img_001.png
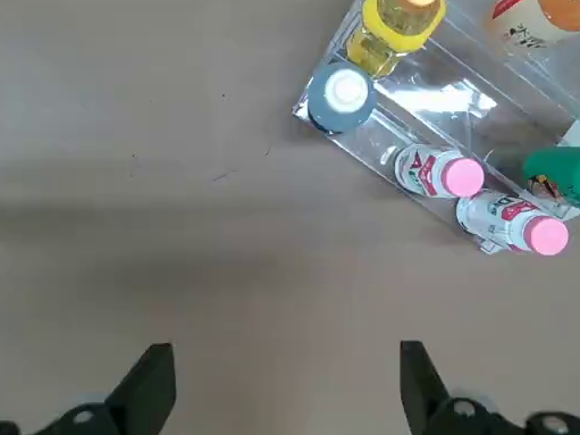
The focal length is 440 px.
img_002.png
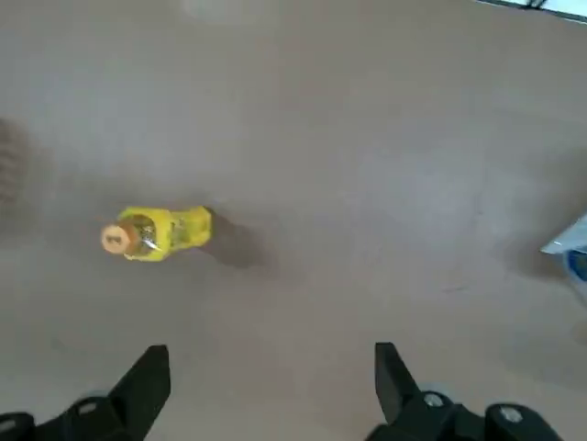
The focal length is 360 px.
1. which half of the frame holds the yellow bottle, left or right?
Left
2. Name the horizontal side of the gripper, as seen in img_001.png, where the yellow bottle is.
Right
